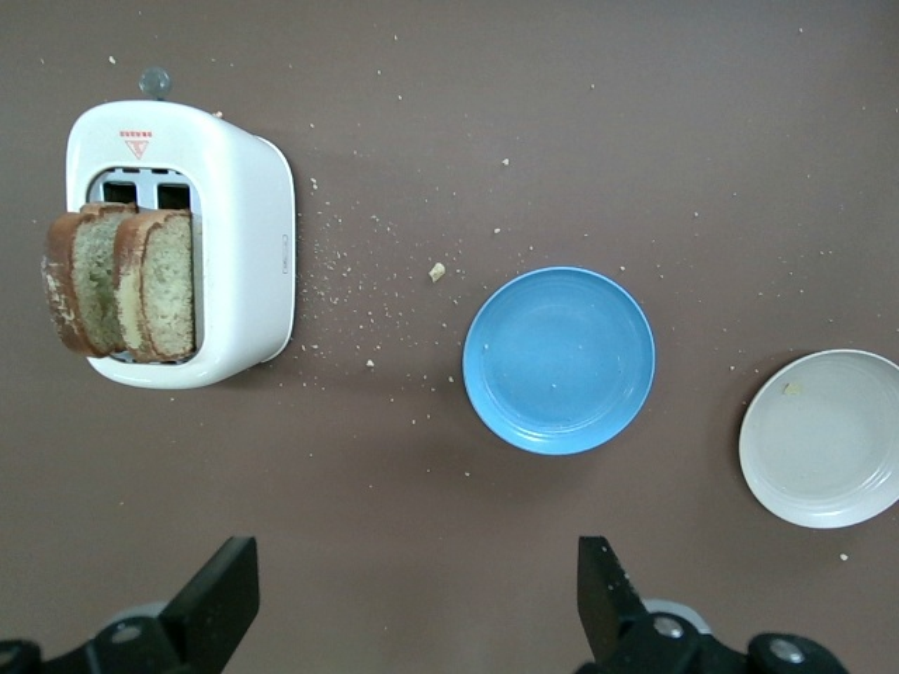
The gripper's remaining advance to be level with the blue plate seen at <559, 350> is 41.7 cm.
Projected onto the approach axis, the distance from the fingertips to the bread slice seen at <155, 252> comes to 21.1 cm.
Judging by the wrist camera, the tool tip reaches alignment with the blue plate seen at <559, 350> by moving up.
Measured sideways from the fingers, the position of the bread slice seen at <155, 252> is 19.2 cm to the left.
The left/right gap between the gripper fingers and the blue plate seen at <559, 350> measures 12.1 cm to the right.
